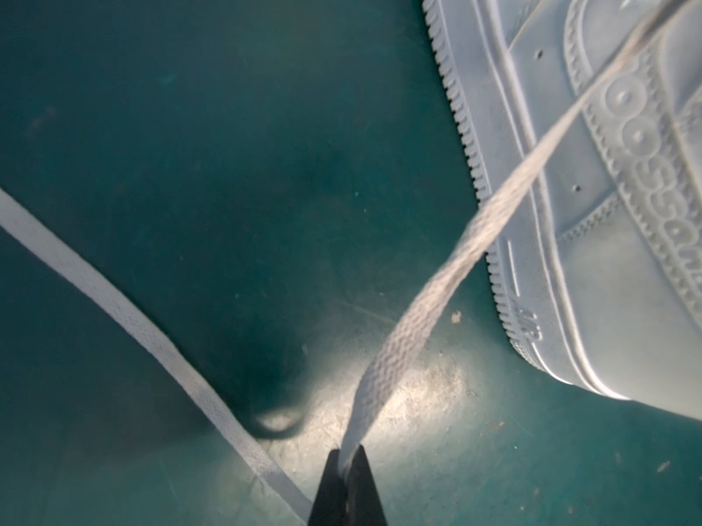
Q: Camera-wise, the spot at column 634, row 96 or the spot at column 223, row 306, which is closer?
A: spot at column 634, row 96
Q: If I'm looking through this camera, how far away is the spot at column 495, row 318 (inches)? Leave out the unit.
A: 5.9
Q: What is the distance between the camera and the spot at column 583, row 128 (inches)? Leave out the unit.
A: 3.8
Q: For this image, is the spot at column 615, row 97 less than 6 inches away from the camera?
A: yes
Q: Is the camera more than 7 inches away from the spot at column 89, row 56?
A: no
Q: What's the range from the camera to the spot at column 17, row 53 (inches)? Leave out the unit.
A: 3.9
